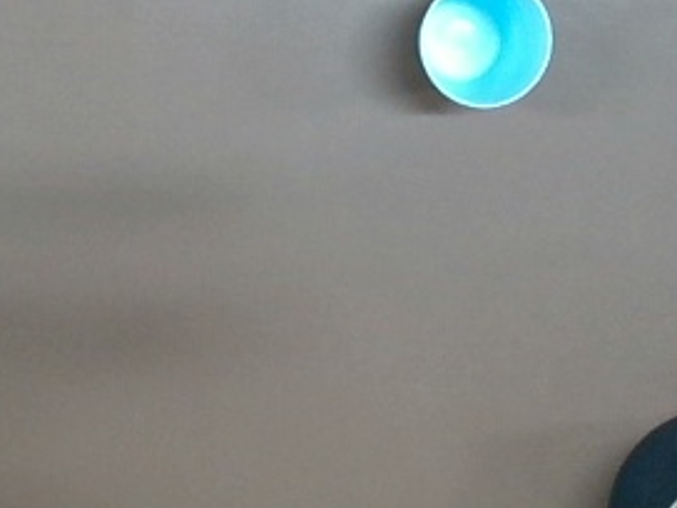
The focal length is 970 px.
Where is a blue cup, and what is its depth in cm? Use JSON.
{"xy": [484, 31], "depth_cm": 61.8}
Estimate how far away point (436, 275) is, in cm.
66.4
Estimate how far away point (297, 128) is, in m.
0.647
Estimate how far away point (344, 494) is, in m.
0.692
